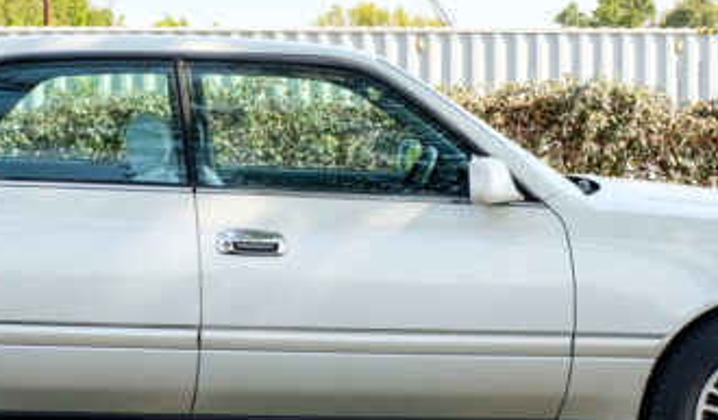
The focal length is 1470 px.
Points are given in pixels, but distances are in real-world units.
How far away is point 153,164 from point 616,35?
13149 millimetres

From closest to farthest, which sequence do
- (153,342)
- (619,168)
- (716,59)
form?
(153,342), (619,168), (716,59)

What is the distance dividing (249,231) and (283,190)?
20 cm

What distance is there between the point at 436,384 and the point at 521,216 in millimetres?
600

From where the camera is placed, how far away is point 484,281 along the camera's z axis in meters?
4.70

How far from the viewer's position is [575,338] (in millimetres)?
4738

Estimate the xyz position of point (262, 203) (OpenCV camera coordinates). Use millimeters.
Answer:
(-310, -21, 4692)

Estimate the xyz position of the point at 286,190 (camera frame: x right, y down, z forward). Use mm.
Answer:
(-236, -63, 4747)

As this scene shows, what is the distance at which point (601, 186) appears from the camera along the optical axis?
5.26 m

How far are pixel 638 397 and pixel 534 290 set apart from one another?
0.49 metres

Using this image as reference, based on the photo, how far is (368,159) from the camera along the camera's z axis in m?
4.89

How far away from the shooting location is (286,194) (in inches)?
186

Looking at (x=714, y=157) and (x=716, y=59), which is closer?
(x=714, y=157)

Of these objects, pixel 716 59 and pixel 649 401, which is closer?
pixel 649 401

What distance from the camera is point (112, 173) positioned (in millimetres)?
4733

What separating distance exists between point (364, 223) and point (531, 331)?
0.63 m

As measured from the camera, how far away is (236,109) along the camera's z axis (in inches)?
196

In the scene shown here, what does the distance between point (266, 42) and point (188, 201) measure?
68 cm

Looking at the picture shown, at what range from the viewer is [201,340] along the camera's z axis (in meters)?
4.60

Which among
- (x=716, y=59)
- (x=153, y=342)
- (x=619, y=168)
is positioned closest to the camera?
(x=153, y=342)

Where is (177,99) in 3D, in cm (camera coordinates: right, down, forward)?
(-60, -37, 486)

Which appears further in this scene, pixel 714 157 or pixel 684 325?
pixel 714 157

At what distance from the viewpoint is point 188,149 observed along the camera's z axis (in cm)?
479
